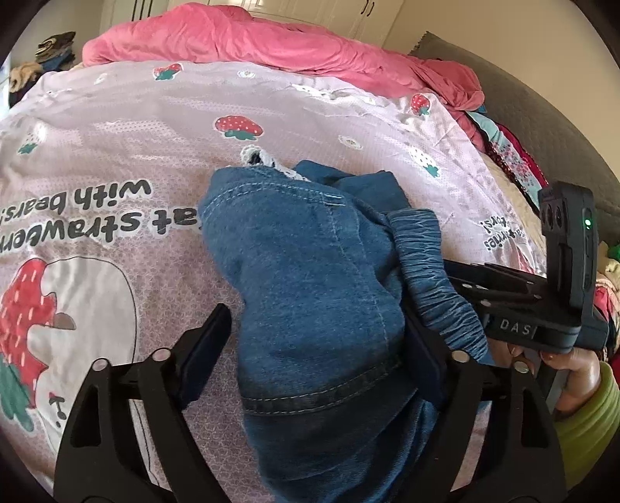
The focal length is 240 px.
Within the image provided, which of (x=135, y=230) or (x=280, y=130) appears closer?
(x=135, y=230)

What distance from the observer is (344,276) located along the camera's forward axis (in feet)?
0.304

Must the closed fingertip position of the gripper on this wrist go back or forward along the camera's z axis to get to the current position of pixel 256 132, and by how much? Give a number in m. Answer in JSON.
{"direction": "forward", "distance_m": 0.111}

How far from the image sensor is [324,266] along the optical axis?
9.3cm

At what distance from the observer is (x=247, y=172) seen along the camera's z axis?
0.114 meters

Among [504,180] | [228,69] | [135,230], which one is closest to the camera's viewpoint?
[135,230]

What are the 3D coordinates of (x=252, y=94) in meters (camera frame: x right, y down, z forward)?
(-0.087, -0.236, 0.309)

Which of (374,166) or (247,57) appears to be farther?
(247,57)

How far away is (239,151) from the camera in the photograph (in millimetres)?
210

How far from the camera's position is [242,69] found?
352 mm

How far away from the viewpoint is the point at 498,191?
0.409 metres

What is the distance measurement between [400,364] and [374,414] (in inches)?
0.91

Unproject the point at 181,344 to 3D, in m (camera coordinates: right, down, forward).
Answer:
(-0.048, 0.037, 0.075)

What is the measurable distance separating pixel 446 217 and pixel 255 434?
306 millimetres

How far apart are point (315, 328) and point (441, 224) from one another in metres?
0.246

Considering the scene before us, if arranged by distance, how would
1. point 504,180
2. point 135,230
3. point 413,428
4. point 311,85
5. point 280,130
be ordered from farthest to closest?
point 504,180
point 311,85
point 280,130
point 135,230
point 413,428

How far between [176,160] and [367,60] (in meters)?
0.733

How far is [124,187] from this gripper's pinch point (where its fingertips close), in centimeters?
16.4

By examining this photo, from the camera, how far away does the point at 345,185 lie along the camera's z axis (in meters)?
0.189

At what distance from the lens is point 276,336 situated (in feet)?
0.257

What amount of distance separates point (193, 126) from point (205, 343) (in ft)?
0.750

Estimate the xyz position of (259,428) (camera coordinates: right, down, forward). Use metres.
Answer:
(-0.018, 0.065, 0.066)

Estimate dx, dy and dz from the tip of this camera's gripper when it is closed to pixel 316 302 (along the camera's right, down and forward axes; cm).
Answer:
(0.3, -1.5, -4.7)

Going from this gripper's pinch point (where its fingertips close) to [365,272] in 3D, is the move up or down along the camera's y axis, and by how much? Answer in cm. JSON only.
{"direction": "up", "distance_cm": 2.4}

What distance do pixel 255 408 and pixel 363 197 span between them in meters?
0.166

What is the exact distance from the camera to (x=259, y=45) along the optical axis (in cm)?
44.4

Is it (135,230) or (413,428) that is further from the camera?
(135,230)
